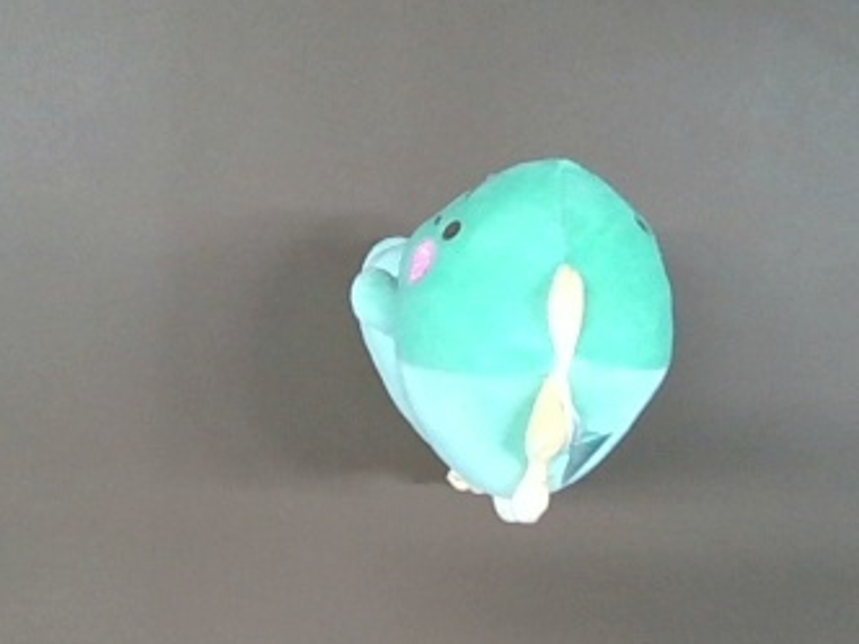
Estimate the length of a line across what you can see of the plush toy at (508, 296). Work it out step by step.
True size: about 10.5 cm
Endpoints: (446, 208), (615, 447)
Apparent size = sqrt((615 - 446)^2 + (447 - 208)^2) = 293 px
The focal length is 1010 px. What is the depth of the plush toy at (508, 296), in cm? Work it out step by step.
Depth = focal length * true size / apparent size = 1010 * 10.5 / 293 = 36.2 cm
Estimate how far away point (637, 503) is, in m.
0.535
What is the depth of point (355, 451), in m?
0.532
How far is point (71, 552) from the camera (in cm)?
54.4
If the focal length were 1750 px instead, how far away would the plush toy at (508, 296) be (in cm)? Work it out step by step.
Depth = focal length * true size / apparent size = 1750 * 10.5 / 293 = 62.7 cm
